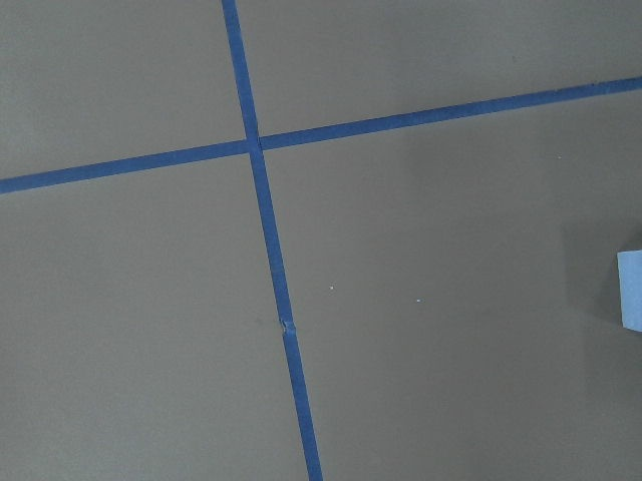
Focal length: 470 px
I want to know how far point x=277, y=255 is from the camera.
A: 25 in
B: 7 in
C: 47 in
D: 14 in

D: 14 in

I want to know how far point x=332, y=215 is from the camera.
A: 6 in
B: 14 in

B: 14 in

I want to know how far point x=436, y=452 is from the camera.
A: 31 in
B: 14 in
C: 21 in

B: 14 in

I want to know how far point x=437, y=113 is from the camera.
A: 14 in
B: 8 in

A: 14 in

